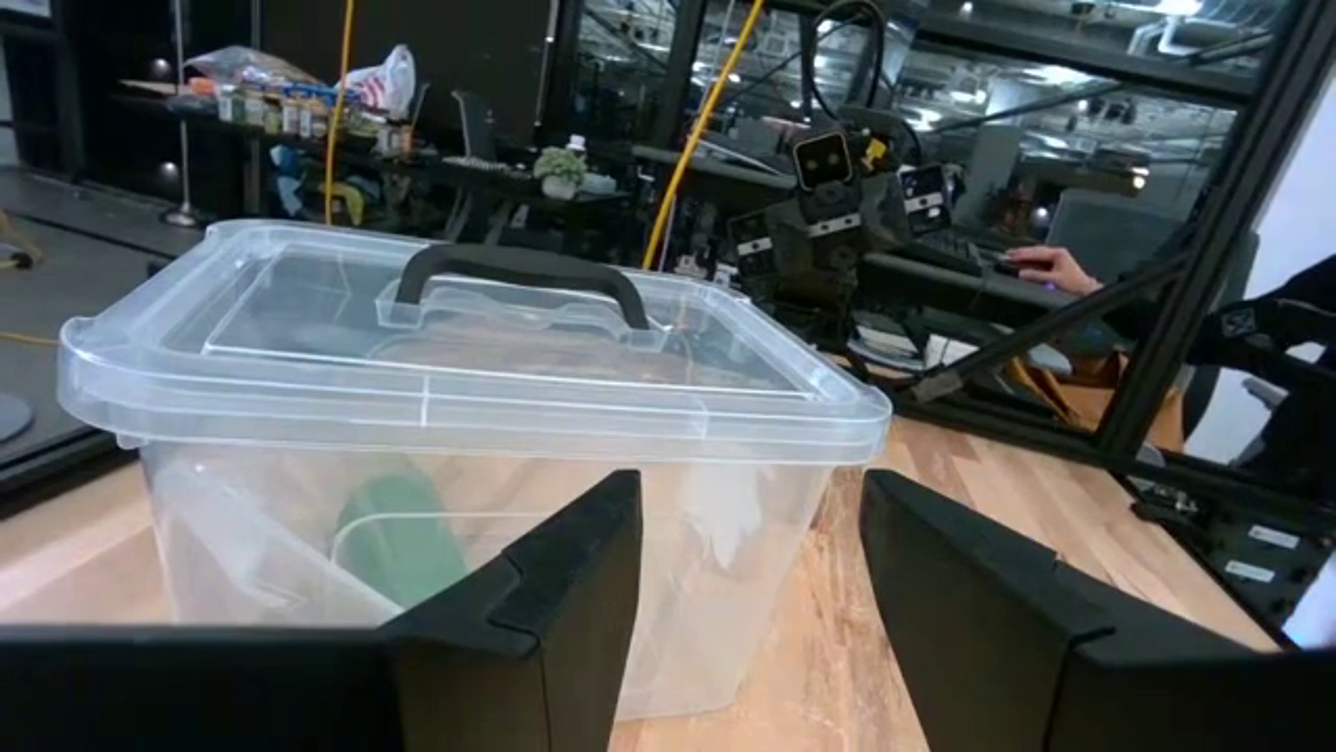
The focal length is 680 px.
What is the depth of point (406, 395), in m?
0.191
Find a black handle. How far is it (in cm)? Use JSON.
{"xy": [504, 264], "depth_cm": 31.0}
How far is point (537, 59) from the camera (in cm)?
302.9
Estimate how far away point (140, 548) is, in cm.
30.9
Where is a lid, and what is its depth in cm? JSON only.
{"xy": [253, 385], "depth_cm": 17.9}
